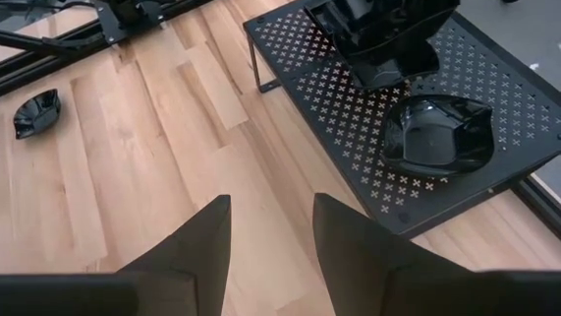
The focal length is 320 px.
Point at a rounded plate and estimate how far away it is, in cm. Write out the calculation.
Pixel: (438, 136)
Opposite edges: (382, 135), (492, 135)
Span in pixels = 492 − 382 = 110 px
Actual span ≈ 9.3 cm
Depth = focal length × actual span ÷ span in pixels = 320 × 9.3 ÷ 110 = 27.1 cm
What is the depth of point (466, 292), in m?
0.043
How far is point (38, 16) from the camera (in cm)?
145.6
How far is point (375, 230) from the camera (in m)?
0.077
